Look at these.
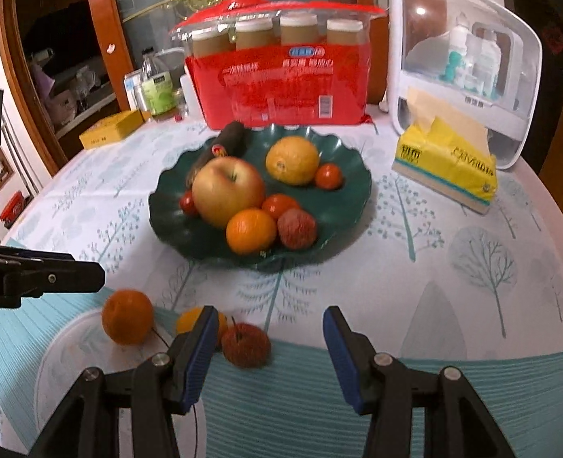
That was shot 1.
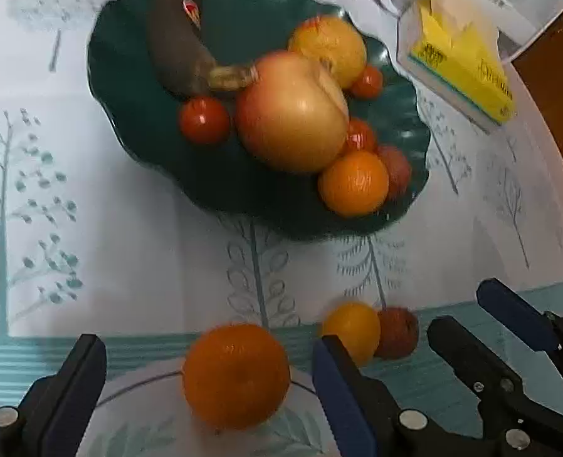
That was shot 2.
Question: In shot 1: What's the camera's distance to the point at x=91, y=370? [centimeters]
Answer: Its depth is about 5.7 centimeters.

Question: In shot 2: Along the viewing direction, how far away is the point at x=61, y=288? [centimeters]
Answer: 15.4 centimeters, roughly.

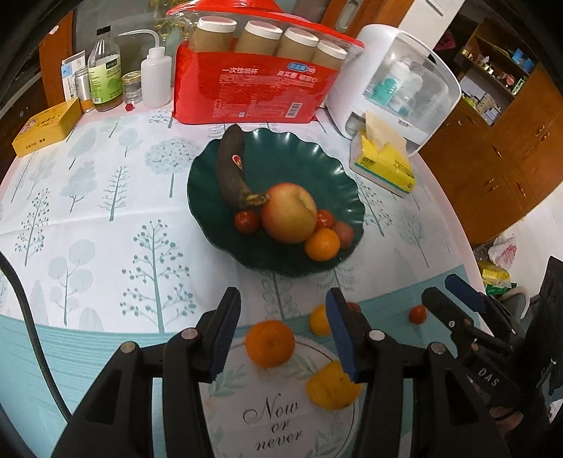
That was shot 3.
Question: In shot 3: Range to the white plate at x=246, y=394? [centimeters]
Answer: Looks like 17.1 centimeters.

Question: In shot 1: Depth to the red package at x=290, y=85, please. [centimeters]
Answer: About 33.6 centimeters from the camera.

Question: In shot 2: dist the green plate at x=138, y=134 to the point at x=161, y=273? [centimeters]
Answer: Around 7.1 centimeters, point to point.

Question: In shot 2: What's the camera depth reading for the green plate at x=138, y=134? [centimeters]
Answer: About 17.9 centimeters from the camera.

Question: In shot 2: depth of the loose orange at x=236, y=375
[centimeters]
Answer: 14.0 centimeters.

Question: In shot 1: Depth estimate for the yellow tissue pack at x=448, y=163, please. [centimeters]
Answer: Around 22.9 centimeters.

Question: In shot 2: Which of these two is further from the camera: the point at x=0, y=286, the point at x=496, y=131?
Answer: I think the point at x=496, y=131.

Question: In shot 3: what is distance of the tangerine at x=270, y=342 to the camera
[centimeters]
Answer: Somewhere near 17.2 centimeters.

